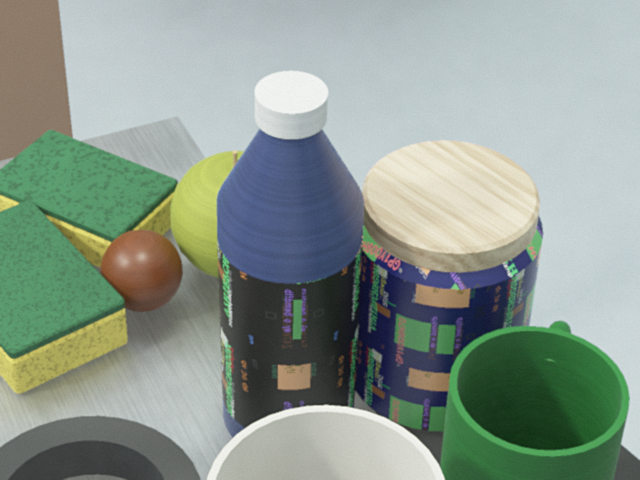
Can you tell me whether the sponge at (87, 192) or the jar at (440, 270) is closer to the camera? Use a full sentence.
Between the sponge at (87, 192) and the jar at (440, 270), the one closer to the camera is the jar.
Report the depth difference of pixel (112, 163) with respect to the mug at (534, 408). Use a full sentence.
The additional distance from the camera to pixel (112, 163), beyond the mug at (534, 408), is 16.9 centimetres.
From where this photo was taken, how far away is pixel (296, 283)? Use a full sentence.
The range from the camera to pixel (296, 283) is 65.6 centimetres.
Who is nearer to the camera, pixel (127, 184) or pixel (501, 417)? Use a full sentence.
Comparing pixel (127, 184) and pixel (501, 417), the smaller distance from the camera belongs to pixel (501, 417).
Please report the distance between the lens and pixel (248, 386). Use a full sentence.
The camera sees pixel (248, 386) at a depth of 70.6 centimetres.
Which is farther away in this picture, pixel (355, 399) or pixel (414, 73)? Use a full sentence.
Ranking pixel (355, 399) and pixel (414, 73) by depth, the farther comes out as pixel (414, 73).
